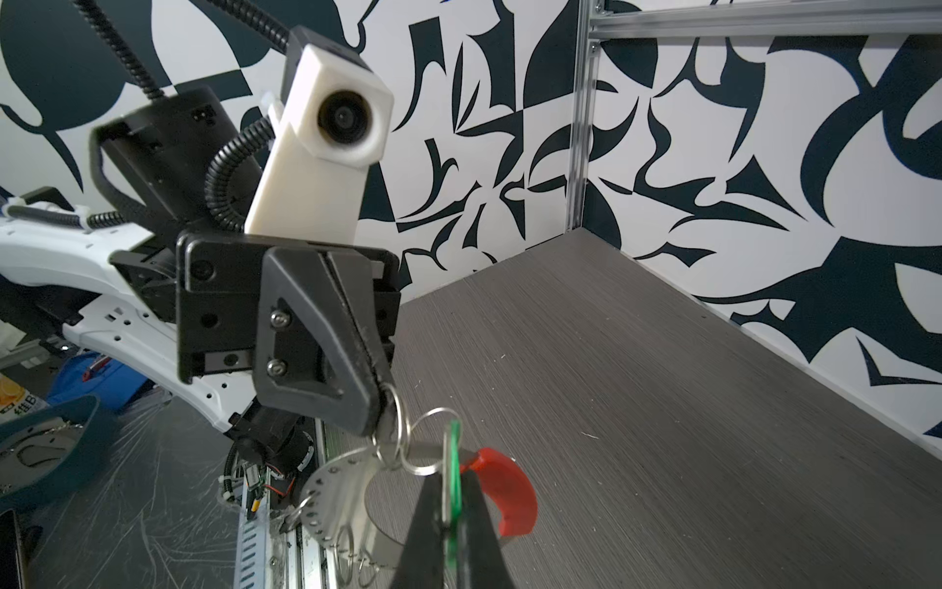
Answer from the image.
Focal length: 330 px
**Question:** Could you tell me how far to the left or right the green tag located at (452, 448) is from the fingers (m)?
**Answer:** 0.002 m to the right

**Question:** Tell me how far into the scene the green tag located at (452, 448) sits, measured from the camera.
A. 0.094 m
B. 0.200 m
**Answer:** A

